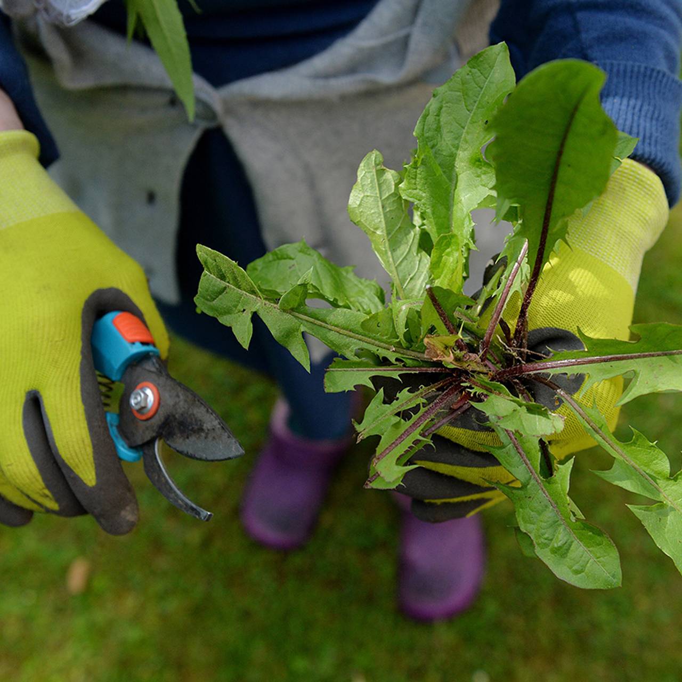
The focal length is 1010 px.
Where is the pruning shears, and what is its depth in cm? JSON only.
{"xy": [154, 407], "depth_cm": 51.8}
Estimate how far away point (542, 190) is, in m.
0.441
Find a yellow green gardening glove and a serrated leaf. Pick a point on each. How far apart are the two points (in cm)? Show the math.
Yellow green gardening glove: pixel (555, 312), depth ~ 50.4 cm
Serrated leaf: pixel (457, 160), depth ~ 50.2 cm
Gap in the image plane ~ 9.0 cm
Depth gap = 50.4 - 50.2 = 0.2 cm
Total distance = sqrt(gap in the image plane**2 + depth gap**2) = sqrt(9.0**2 + 0.2**2) = 9.0 cm
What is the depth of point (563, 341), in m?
0.490
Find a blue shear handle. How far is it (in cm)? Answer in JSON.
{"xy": [114, 369], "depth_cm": 53.7}
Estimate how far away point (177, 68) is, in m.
0.548
